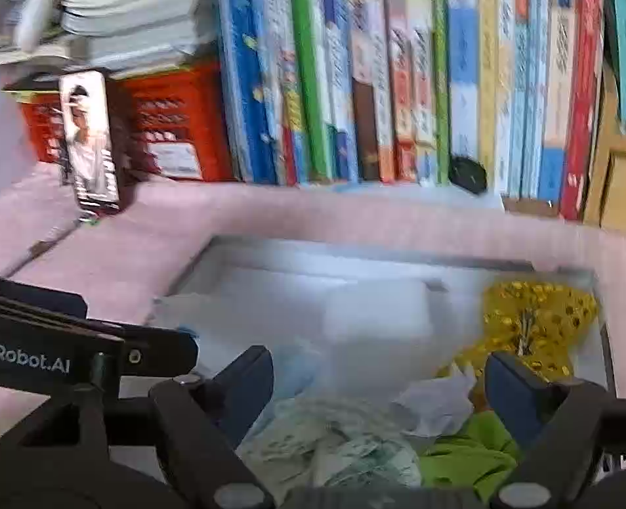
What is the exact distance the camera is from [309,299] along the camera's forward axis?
0.363m

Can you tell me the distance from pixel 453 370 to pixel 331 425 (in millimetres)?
90

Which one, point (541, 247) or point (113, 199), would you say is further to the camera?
point (113, 199)

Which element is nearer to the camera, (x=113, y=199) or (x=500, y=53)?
(x=500, y=53)

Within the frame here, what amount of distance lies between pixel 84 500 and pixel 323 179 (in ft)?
1.581

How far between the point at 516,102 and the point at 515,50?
0.049 meters

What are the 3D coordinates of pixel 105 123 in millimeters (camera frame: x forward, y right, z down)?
(477, -224, -136)

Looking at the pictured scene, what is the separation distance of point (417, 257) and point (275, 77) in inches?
9.02

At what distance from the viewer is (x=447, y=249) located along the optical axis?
39.4cm

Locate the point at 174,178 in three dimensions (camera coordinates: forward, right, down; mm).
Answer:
(552, -162, -86)

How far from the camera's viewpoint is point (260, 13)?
413 mm

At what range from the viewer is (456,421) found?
0.693 ft

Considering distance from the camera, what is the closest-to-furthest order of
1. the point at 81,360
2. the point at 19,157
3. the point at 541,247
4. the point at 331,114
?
the point at 81,360 < the point at 541,247 < the point at 331,114 < the point at 19,157

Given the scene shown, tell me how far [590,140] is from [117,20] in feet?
1.548

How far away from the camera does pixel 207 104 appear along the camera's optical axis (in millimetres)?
475

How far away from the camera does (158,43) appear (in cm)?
43.9

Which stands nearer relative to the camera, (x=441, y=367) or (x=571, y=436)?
(x=571, y=436)

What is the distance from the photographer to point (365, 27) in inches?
16.08

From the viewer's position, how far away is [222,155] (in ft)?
1.691

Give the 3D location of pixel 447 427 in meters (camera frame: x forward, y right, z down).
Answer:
(0.208, 0.059, 0.080)

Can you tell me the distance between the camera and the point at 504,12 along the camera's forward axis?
0.355 metres

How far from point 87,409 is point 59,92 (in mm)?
554

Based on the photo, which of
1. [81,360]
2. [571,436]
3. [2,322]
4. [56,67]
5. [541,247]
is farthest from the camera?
[56,67]
